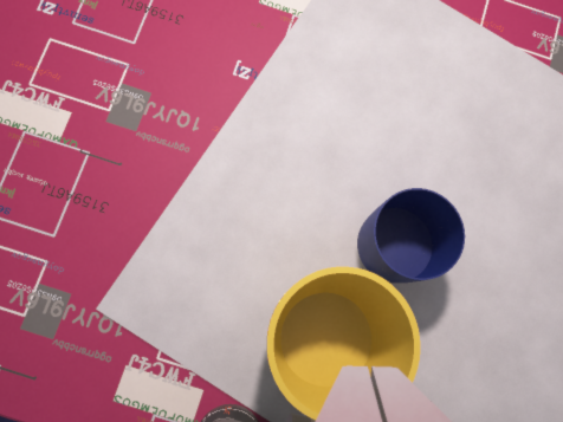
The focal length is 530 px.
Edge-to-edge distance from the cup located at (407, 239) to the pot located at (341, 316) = 14mm
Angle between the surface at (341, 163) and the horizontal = 0°
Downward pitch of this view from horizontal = 78°
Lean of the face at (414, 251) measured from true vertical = 90°
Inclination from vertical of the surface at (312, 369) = 90°
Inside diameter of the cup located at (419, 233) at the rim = 69mm
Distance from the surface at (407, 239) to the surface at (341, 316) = 91mm
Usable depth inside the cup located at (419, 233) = 67mm
